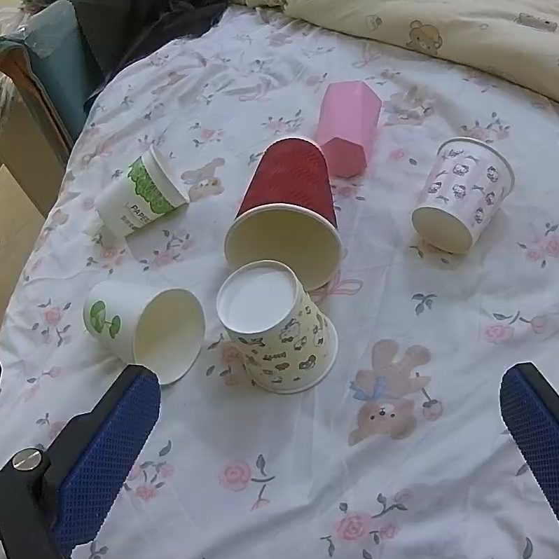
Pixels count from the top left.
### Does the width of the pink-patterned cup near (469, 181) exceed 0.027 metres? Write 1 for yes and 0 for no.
1

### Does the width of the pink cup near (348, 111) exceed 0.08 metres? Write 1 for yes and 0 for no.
0

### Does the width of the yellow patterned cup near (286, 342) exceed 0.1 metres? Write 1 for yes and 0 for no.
0

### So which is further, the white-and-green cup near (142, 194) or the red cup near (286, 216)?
Looks like the white-and-green cup.

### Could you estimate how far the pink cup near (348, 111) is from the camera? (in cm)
Roughly 41.8 centimetres.

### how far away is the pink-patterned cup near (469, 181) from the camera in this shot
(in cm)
I'd estimate 30.9 centimetres.

